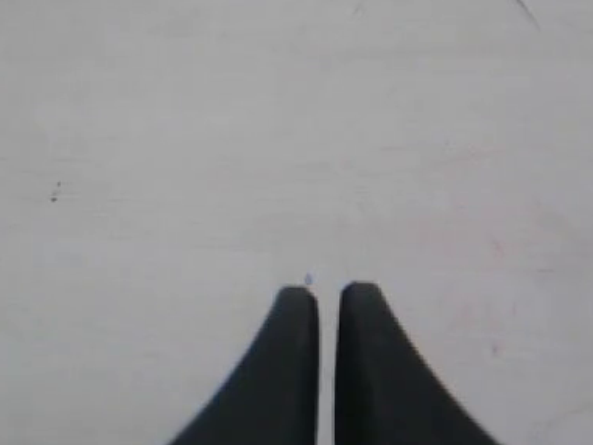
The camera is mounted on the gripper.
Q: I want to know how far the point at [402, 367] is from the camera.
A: 9.2 centimeters.
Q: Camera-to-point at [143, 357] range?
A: 39.3 centimeters.
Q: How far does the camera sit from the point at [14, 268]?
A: 43.8 centimeters.
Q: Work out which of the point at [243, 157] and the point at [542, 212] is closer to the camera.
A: The point at [542, 212].
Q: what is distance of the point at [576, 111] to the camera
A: 31.4 centimeters.
